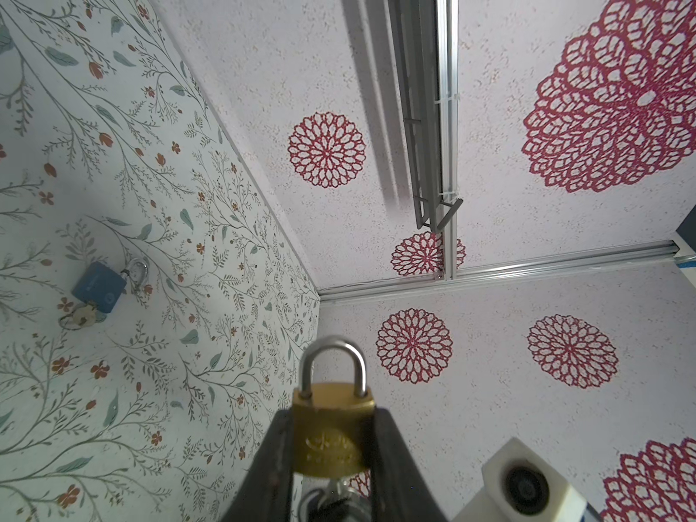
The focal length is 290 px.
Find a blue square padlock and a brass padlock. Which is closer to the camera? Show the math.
Blue square padlock: pixel (100, 287), depth ≈ 28.9 cm
Brass padlock: pixel (332, 406), depth ≈ 8.3 cm
Compare the depths: 8.3 < 28.9
Closer to the camera: brass padlock
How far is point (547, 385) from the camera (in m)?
0.652
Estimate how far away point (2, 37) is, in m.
0.253
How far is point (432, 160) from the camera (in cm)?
50.6
